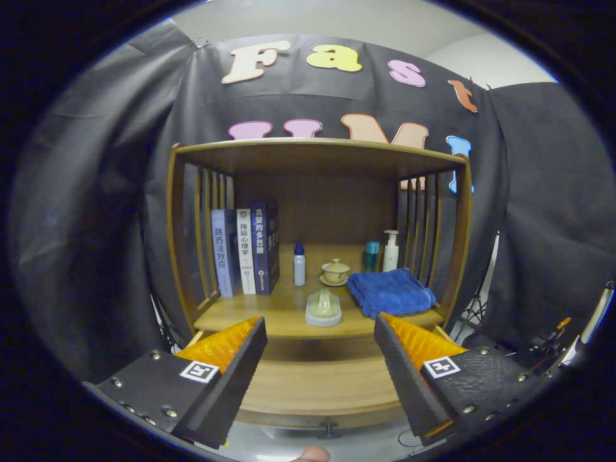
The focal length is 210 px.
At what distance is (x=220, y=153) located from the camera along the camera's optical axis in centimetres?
33.7

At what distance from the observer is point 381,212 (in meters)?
0.68

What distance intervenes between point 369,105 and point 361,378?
0.95 metres

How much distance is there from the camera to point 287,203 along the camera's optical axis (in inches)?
26.12

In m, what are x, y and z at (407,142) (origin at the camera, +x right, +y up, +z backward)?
(0.370, 0.393, -0.666)

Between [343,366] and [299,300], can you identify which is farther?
[299,300]

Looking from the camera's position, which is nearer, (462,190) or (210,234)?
(462,190)

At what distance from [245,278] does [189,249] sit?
28.8cm

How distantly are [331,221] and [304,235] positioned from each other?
0.10 metres

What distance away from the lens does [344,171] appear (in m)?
0.55

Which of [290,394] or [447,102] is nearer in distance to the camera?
[290,394]

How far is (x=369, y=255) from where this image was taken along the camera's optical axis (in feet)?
1.98

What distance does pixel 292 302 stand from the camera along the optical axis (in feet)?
1.59

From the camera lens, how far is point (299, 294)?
0.53 meters

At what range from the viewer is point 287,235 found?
0.68 m

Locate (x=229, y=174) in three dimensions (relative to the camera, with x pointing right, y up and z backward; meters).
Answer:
(-0.233, 0.193, -0.572)

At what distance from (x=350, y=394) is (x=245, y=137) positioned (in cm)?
86.1
